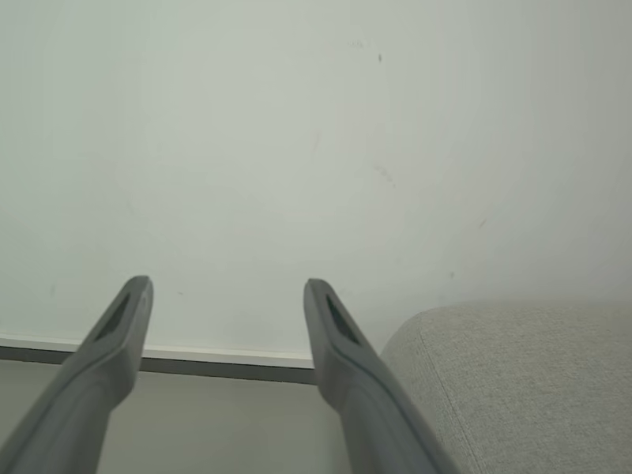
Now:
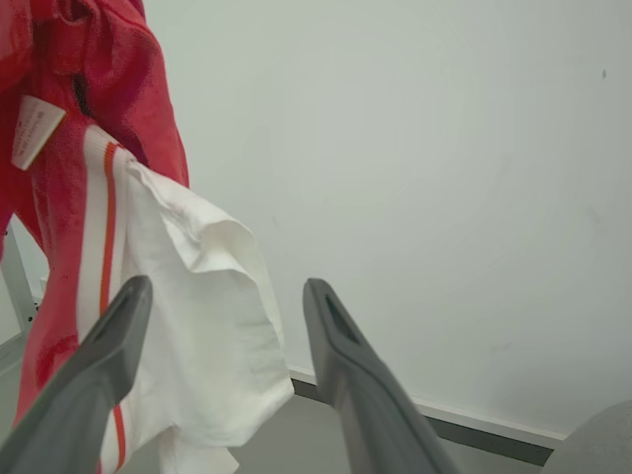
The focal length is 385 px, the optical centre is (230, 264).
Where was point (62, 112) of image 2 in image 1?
moved
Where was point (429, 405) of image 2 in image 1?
[289, 355]
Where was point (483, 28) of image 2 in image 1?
[283, 19]
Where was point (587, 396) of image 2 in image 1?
[403, 322]
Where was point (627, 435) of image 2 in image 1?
[413, 337]
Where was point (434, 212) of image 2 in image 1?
[266, 184]
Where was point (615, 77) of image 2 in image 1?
[385, 61]
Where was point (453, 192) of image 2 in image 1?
[279, 165]
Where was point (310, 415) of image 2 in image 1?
[190, 388]
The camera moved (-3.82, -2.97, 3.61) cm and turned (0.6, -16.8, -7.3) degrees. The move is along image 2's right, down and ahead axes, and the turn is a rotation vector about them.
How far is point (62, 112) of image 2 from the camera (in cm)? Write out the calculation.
Same point in image 1: it moved, so can't triangulate
Estimated depth ≈ 11.6 cm
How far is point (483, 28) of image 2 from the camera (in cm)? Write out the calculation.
Same point in image 1: (283, 19)
Lens distortion: too large to triangulate
Estimated depth ≈ 44.2 cm
